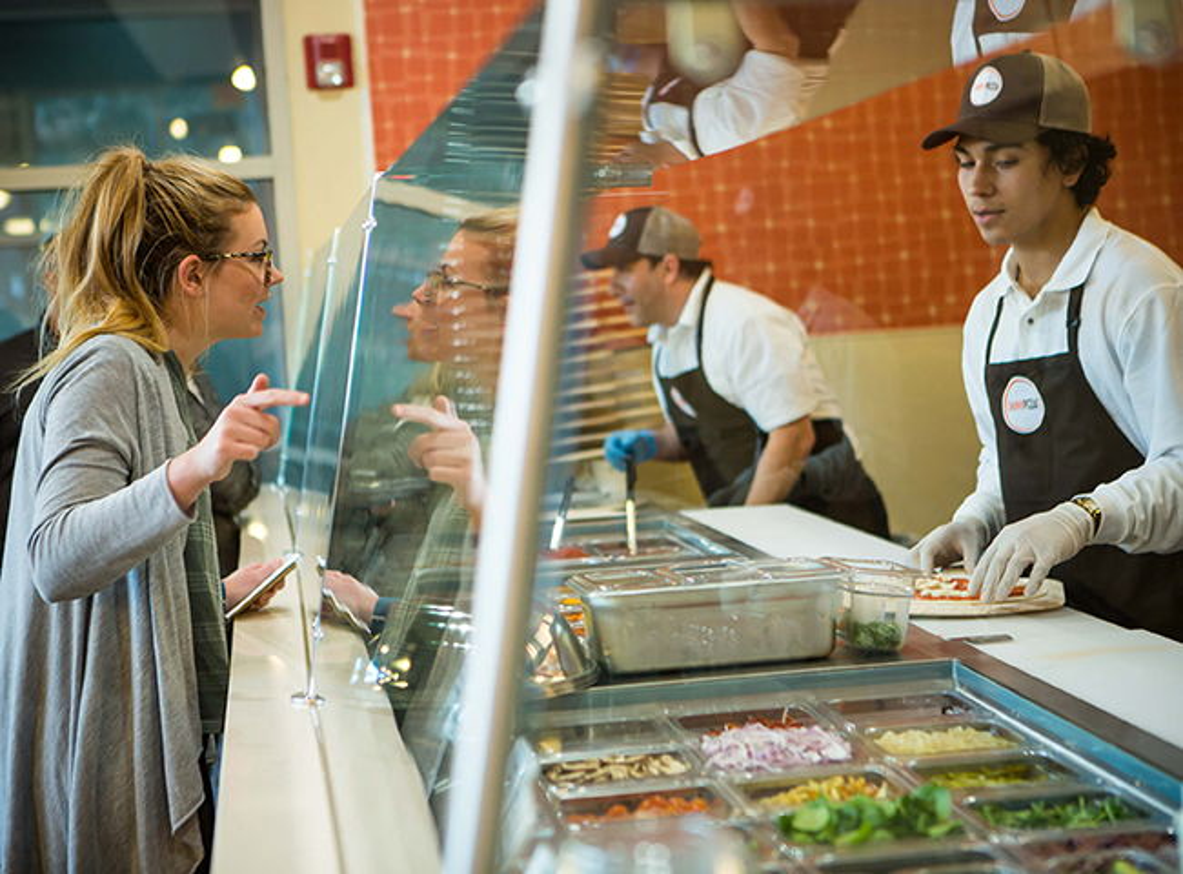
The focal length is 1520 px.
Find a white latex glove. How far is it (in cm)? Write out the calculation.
Location: (1031, 550)
Opposite edges: (970, 592), (1087, 512)
Apparent span = sqrt((1087 - 970)**2 + (592 - 512)**2) = 142 px
Actual span ~ 22.2 cm
Depth = focal length * actual span / apparent span = 1520 * 22.2 / 142 = 237.6 cm
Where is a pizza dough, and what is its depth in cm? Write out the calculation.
Location: (963, 605)
Opposite edges: (916, 596), (1063, 599)
Apparent span = sqrt((1063 - 916)**2 + (599 - 596)**2) = 147 px
Actual span ~ 24.3 cm
Depth = focal length * actual span / apparent span = 1520 * 24.3 / 147 = 251.3 cm
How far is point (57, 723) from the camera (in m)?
2.179
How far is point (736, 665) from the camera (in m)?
2.092
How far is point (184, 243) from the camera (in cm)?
237.5
